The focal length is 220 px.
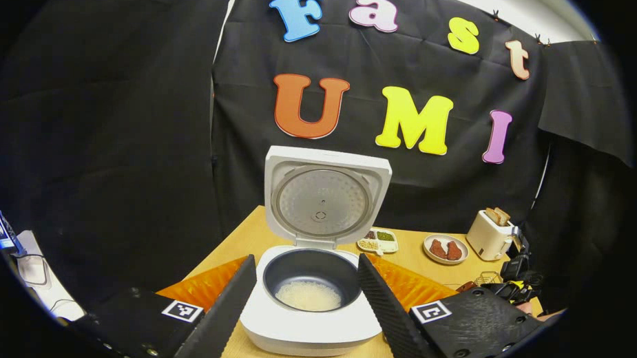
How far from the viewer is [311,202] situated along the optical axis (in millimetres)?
421

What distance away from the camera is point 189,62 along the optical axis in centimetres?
64.1

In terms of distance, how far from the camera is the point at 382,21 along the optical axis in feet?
2.297

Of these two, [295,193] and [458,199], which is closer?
[295,193]

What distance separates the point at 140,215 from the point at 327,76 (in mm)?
970

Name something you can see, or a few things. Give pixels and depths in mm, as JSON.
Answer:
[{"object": "white rice cooker", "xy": [309, 326], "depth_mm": 266}]

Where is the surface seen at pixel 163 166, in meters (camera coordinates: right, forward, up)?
(-0.582, 0.678, 0.043)

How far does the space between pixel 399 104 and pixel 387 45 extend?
0.306 meters

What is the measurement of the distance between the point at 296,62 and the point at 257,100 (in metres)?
0.250

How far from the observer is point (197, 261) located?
0.912 meters

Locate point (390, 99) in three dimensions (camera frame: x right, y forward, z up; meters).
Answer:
(0.304, 0.828, 0.372)

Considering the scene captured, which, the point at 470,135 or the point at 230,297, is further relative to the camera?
the point at 470,135

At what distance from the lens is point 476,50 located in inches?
26.32

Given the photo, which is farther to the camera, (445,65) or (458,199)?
(458,199)

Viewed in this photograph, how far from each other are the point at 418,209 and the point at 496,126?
1.931 feet

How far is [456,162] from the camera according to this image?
835 mm

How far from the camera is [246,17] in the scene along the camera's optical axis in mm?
719

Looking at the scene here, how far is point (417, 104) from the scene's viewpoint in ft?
2.679
